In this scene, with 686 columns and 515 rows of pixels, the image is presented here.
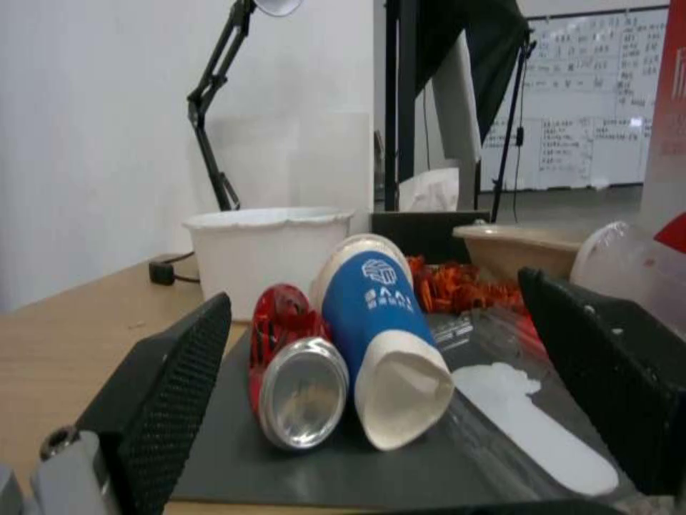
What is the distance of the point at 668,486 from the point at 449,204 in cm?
66.2

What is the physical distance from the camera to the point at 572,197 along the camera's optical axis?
9.005ft

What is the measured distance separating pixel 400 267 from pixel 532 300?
176 millimetres

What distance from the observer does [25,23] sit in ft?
2.467

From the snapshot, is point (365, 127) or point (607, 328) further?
point (365, 127)

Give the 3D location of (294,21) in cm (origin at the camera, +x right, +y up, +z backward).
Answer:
(-10.1, 38.1, -72.9)

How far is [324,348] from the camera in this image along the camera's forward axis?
20.1 cm

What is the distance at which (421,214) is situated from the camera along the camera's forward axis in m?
0.653

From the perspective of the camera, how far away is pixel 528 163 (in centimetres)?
246.3

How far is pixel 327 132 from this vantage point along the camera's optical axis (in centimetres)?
70.5

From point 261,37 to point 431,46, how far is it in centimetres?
53.2

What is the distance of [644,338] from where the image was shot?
0.074 meters

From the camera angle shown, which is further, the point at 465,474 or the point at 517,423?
the point at 517,423

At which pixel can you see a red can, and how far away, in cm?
[289,361], 19.5 cm

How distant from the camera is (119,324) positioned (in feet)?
1.396

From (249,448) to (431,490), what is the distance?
10.9cm

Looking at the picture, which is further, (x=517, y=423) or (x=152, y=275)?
(x=152, y=275)

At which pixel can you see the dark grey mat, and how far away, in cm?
(286, 464), 20.1 cm

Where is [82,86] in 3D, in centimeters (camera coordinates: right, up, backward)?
(-58.1, 29.5, -76.7)

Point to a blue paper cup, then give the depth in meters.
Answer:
(383, 335), 0.202 meters
